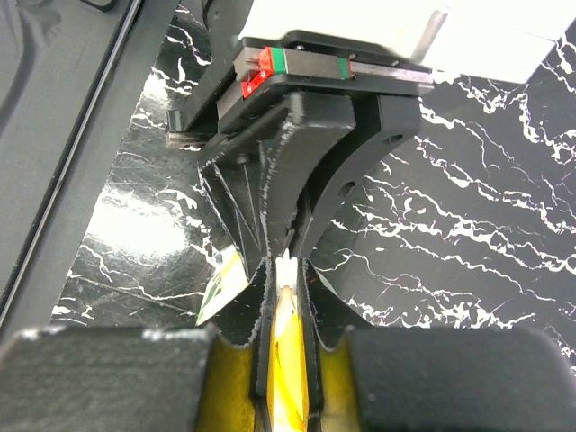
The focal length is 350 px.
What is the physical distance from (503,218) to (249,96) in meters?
0.444

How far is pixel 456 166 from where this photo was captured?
42.3cm

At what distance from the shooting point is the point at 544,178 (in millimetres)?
461

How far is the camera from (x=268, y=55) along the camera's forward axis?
0.100 m

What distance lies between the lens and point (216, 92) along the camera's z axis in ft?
0.419

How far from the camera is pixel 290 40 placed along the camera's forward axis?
0.100 meters

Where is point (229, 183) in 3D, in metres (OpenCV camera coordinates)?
(-0.028, -0.017, 0.162)

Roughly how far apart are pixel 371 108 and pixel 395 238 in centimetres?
30.4

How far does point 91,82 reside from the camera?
1.037 feet

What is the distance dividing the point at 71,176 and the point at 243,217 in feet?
0.786

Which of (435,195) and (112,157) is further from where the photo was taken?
(435,195)

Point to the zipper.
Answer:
(283, 270)

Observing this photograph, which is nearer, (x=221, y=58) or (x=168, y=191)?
(x=221, y=58)

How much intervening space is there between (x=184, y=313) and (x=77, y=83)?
0.235 m

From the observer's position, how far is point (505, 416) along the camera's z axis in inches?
1.14

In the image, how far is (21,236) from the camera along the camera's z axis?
0.308 m

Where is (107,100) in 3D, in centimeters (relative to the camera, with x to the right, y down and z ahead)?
(-17.0, -11.0, 32.3)
